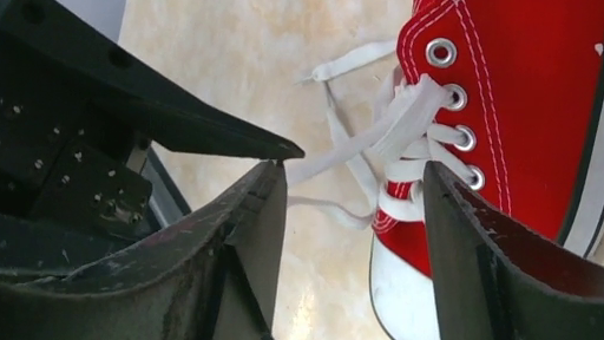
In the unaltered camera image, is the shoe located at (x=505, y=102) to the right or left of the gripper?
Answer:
Right.
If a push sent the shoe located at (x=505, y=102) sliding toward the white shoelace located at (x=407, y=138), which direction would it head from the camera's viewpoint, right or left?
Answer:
Left.
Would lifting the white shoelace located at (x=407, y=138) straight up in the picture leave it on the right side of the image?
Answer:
Yes.
